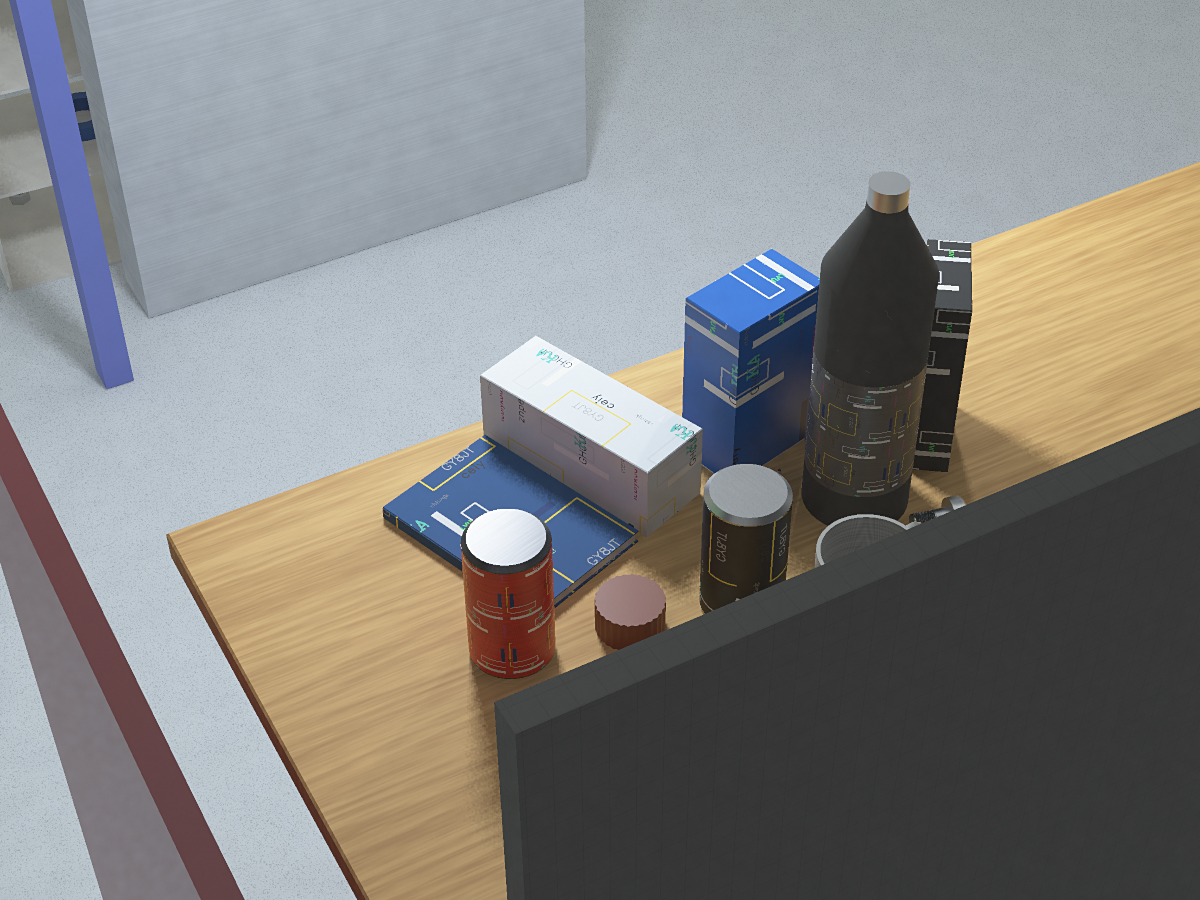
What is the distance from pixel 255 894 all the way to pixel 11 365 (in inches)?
44.28

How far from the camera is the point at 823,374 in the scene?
1.507 meters

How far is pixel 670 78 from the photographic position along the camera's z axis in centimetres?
372.8

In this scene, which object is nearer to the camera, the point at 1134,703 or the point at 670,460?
the point at 1134,703

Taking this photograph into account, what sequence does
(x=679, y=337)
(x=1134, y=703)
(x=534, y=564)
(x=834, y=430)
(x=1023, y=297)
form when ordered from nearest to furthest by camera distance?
(x=1134, y=703), (x=534, y=564), (x=834, y=430), (x=1023, y=297), (x=679, y=337)

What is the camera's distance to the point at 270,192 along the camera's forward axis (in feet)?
10.379

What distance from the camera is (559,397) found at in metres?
1.607

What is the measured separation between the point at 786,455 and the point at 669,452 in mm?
146

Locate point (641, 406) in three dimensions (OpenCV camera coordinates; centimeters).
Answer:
(3.4, -3.5, 159.8)

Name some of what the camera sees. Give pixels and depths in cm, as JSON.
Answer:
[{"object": "cap", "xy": [629, 610], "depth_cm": 149.1}]

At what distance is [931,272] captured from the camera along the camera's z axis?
144.9 cm

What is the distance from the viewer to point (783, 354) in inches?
62.26

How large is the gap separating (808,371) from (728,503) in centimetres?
22.2

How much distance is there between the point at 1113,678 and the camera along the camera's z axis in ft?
3.468

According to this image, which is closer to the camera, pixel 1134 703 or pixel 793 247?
pixel 1134 703

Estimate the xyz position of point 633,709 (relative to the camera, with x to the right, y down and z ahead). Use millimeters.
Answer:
(15, 113, 854)

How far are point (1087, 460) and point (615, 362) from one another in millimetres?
2180

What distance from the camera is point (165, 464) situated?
294.1 cm
